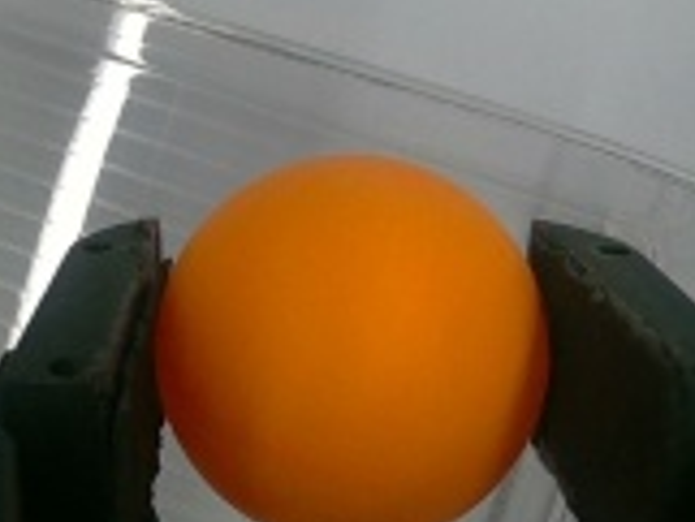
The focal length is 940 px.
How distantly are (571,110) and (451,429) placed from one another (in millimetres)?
193

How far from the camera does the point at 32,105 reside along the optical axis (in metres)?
0.264

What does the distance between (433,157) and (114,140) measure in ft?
0.296

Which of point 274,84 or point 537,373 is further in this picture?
point 274,84

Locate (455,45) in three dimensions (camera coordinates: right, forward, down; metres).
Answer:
(0.029, 0.258, -0.059)

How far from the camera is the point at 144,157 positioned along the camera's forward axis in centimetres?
26.3

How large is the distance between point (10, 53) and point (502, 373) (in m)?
0.226

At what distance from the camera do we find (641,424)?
0.236 feet

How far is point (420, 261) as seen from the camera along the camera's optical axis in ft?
0.264

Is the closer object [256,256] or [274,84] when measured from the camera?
[256,256]

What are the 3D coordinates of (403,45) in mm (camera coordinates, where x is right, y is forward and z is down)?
(15, 259, -60)

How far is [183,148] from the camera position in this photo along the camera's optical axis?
262 mm

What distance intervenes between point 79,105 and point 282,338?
207 millimetres

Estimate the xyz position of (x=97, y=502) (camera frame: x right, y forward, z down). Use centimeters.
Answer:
(-1.9, 6.8, 1.8)

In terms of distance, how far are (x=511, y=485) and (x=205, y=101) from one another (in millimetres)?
135

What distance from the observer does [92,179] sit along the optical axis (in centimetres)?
26.4

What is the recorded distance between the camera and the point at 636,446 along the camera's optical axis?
0.239 ft

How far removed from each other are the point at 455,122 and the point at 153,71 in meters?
0.086

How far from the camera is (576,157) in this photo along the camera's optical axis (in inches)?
10.09

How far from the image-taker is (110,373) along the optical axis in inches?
2.74
